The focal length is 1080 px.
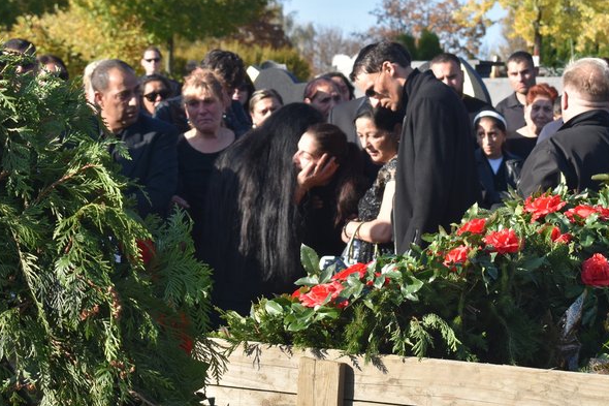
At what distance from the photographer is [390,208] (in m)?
4.76

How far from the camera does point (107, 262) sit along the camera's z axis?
1.84 metres

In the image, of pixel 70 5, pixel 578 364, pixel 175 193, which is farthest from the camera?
pixel 70 5

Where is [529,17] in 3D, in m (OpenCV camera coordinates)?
(6.31, -5.22, 29.81)

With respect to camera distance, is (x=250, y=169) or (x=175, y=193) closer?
(x=250, y=169)

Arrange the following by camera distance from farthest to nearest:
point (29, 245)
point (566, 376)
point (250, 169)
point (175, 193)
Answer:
point (175, 193)
point (250, 169)
point (566, 376)
point (29, 245)

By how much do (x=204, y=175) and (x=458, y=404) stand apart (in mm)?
3154

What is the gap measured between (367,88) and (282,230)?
1.01m

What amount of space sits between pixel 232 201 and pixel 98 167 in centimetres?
292

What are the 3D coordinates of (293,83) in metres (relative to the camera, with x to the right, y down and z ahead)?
(-0.14, -1.59, 14.29)

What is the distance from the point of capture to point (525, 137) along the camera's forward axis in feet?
24.7

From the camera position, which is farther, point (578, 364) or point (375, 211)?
point (375, 211)

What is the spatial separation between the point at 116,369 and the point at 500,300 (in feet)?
5.70

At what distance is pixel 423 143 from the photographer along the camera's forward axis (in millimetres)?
4618

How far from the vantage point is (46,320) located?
1819 mm

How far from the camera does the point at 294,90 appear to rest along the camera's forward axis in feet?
46.0

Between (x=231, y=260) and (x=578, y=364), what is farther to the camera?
(x=231, y=260)

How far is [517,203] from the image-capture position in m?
4.22

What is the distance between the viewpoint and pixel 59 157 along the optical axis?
1.88 meters

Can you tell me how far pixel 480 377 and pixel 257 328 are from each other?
762 millimetres

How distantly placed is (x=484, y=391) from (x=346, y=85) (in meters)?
5.89

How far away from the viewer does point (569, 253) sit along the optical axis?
3.61 m

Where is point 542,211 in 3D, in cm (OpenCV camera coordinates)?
(88, 3, 393)
